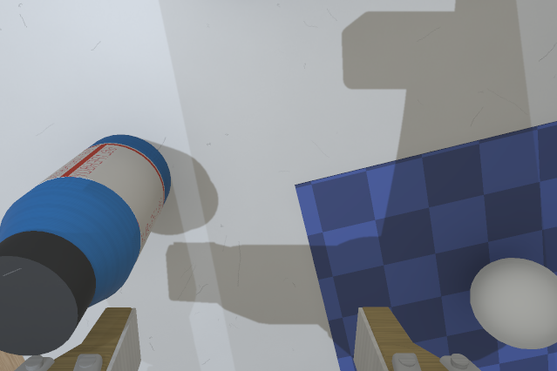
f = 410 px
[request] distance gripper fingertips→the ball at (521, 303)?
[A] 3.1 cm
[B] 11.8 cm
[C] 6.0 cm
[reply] B
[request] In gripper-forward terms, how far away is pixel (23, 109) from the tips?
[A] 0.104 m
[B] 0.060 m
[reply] B
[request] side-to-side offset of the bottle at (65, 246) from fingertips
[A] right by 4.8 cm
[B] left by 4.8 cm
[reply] B
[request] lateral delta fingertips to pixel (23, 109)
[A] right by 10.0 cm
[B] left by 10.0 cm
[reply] B
